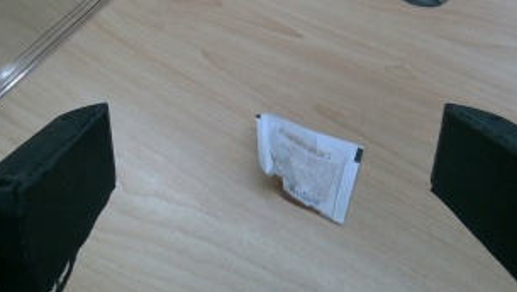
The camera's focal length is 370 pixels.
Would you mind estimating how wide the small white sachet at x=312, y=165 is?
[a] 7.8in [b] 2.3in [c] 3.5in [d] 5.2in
[b] 2.3in
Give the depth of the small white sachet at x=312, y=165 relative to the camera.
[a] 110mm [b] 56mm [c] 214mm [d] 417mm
[c] 214mm
